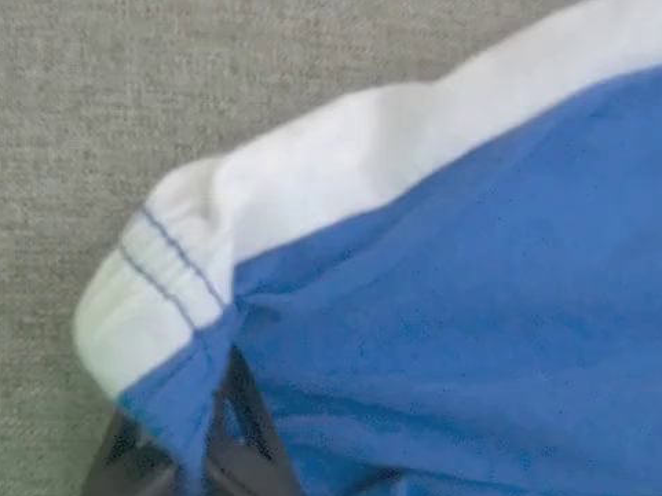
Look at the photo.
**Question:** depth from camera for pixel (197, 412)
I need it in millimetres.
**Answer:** 82 millimetres

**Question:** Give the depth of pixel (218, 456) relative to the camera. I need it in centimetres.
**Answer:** 7.9 centimetres

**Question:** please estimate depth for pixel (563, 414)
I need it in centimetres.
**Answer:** 12.6 centimetres

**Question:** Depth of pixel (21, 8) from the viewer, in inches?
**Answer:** 4.3 inches

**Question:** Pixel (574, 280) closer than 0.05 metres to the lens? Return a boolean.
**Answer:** false

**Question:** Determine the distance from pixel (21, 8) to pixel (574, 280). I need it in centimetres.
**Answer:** 10.6 centimetres

